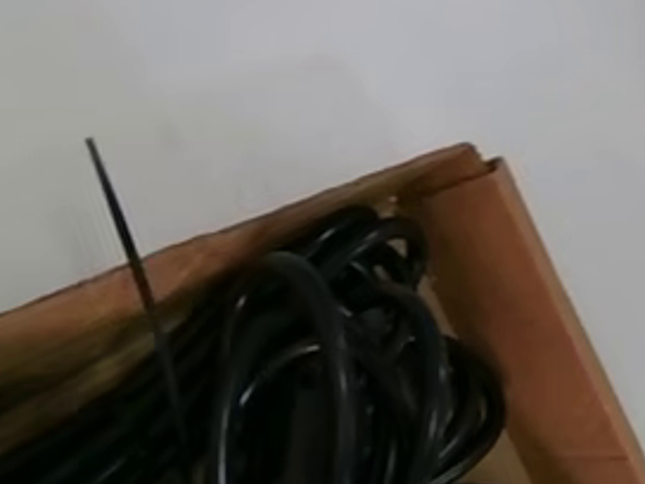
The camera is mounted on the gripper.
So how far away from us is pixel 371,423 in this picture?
23.0 cm.
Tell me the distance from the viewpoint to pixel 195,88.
28.3 cm.
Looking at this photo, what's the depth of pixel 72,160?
26.1 cm.
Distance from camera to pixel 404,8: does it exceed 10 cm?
Yep.
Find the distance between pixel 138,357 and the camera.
25.7 cm.
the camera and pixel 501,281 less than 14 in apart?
Yep.
